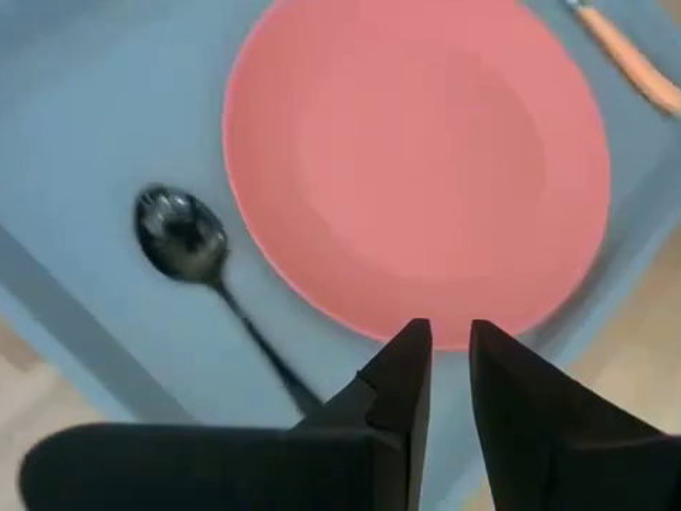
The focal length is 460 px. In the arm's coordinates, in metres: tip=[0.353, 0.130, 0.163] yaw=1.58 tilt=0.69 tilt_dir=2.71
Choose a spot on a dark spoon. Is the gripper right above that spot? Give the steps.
Dark spoon: at (185, 237)
Going straight down, the gripper lands at: (324, 366)
Error right in the image ≈ -0.080 m
Error up in the image ≈ 0.066 m
Image right, in the arm's axes = (cos(yaw), sin(yaw)) = (cos(1.58), sin(1.58)) = (-0.009, 1.000)
Image up, in the arm's axes = (-sin(yaw), cos(yaw)) = (-1.000, -0.009)
Move = error right * image right + error up * image up = -0.080 * (-0.009, 1.000) + 0.066 * (-1.000, -0.009) = (-0.065, -0.081) m
Target = tip + move = (0.353, 0.130) + (-0.065, -0.081) = (0.288, 0.049) m
Distance to move = sqrt((-0.065)^2 + (-0.081)^2) = 0.104 m
Lined up (within 0.02 m)? 0.104 >= 0.02, so no
